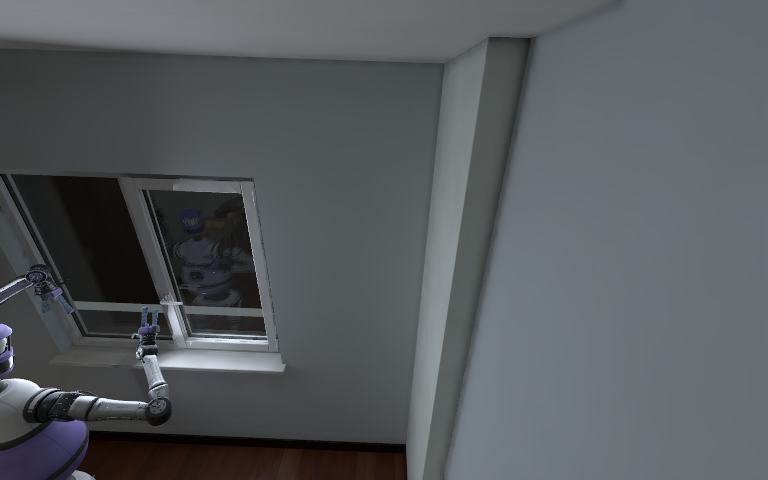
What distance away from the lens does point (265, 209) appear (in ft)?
5.002

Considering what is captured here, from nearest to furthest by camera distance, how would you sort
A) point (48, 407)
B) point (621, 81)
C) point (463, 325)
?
1. point (621, 81)
2. point (463, 325)
3. point (48, 407)

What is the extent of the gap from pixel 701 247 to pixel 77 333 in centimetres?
299.1

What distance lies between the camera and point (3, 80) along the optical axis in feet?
4.271

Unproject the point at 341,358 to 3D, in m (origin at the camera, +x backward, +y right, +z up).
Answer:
(-1.946, -0.271, -0.756)

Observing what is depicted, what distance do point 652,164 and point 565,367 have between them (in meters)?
0.334

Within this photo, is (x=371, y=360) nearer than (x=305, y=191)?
No

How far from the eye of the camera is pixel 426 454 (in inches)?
52.33

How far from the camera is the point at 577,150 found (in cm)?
49.3

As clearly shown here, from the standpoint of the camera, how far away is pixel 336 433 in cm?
227.2

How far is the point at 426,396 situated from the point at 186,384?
1.718m

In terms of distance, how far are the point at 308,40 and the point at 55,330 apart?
247.3cm

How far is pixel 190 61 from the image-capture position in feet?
4.117

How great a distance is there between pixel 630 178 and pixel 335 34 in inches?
26.36

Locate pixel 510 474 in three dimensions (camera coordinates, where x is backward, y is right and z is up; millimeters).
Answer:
(-695, 288, -534)

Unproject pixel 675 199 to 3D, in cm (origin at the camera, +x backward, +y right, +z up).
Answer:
(-32.2, 30.8, 4.3)

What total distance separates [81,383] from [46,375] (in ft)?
0.736

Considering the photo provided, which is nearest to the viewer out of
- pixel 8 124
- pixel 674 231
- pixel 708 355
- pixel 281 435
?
pixel 708 355

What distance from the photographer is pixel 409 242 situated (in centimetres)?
158.4

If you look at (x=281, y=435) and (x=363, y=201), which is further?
(x=281, y=435)

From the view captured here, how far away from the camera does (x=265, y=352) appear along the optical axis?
2055 millimetres

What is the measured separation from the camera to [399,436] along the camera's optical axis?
89.36 inches

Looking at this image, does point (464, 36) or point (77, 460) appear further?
point (77, 460)
